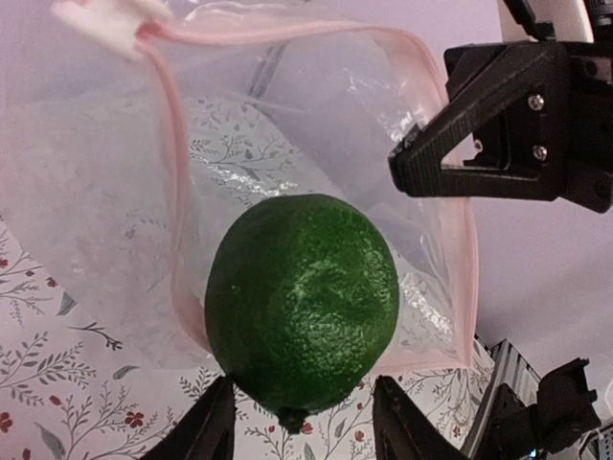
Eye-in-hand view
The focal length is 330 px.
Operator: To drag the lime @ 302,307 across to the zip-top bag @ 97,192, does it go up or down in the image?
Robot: up
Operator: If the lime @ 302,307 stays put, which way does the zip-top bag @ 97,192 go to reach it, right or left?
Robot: right
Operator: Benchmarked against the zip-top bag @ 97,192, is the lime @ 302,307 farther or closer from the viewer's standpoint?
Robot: closer
